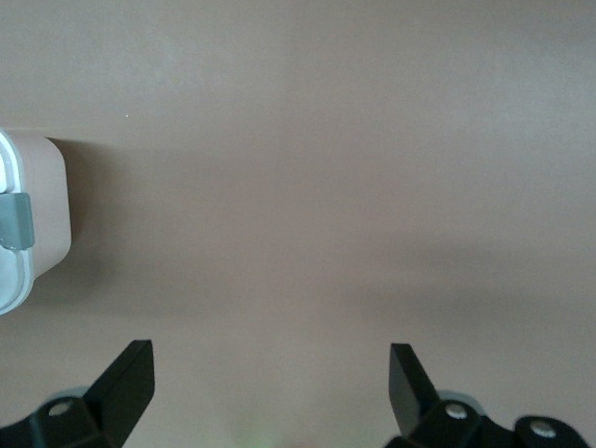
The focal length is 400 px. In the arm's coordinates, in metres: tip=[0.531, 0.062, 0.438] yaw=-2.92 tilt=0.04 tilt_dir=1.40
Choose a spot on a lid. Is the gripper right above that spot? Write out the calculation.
Lid: pixel (0, 228)
Where the gripper would land: (296, 202)
Error right in the picture: about -0.322 m
Error up in the picture: about -0.003 m
Picture right, in the arm's axes = (cos(yaw), sin(yaw)) = (cos(-2.92), sin(-2.92)) = (-0.976, -0.220)
Picture up, in the arm's axes = (-sin(yaw), cos(yaw)) = (0.220, -0.976)
Move = error right * picture right + error up * picture up = -0.322 * (-0.976, -0.220) + (-0.003) * (0.220, -0.976) = (0.314, 0.074) m
New position = tip + move = (0.531, 0.062) + (0.314, 0.074) = (0.845, 0.136) m
Length of the move = sqrt(0.314^2 + 0.074^2) = 0.323 m
Lined up (within 0.02 m)? 0.323 >= 0.02, so no
